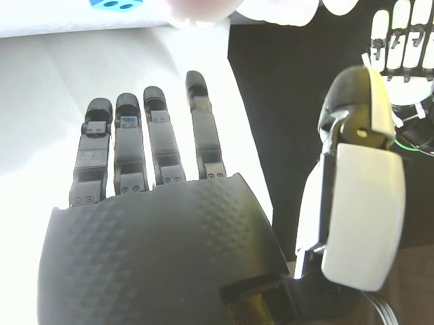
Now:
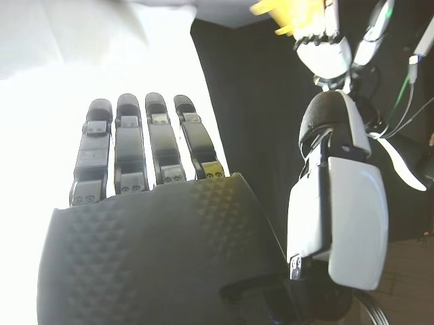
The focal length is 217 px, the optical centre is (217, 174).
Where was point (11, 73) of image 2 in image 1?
[35, 155]
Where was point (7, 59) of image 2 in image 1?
[27, 140]
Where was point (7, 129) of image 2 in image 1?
[42, 217]
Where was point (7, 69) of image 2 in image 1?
[29, 152]
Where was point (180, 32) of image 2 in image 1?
[213, 53]
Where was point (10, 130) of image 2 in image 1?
[45, 216]
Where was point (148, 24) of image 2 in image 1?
[177, 50]
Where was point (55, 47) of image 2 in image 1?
[78, 109]
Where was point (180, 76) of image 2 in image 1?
[216, 103]
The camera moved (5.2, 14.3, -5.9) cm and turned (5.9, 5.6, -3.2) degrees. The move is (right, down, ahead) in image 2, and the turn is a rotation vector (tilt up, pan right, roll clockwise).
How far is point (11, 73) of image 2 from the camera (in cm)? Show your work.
Same point in image 1: (35, 155)
Lens distortion: too large to triangulate
Depth ≈ 30.9 cm
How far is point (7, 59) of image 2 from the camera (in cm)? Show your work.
Same point in image 1: (27, 140)
Lens distortion: too large to triangulate
Depth ≈ 30.3 cm
